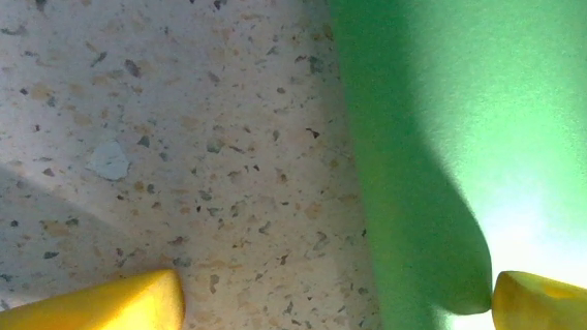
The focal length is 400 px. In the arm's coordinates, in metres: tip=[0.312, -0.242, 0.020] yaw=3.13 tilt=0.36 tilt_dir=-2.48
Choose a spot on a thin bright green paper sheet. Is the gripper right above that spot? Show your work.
Thin bright green paper sheet: pixel (494, 18)
Going straight down, the gripper lands at: (325, 270)
Error right in the picture ≈ 0.037 m
Error up in the picture ≈ 0.060 m
Picture right, in the arm's axes = (cos(yaw), sin(yaw)) = (cos(3.13), sin(3.13)) = (-1.000, 0.012)
Picture up, in the arm's axes = (-sin(yaw), cos(yaw)) = (-0.012, -1.000)
Move = error right · picture right + error up · picture up = 0.037 · (-1.000, 0.012) + 0.060 · (-0.012, -1.000) = (-0.038, -0.060) m
Target = tip + move = (0.312, -0.242) + (-0.038, -0.060) = (0.274, -0.302) m
Distance to move = √((-0.038)² + (-0.060)²) = 0.071 m
Lined up (within 0.02 m)? 0.071 ≥ 0.02, so no
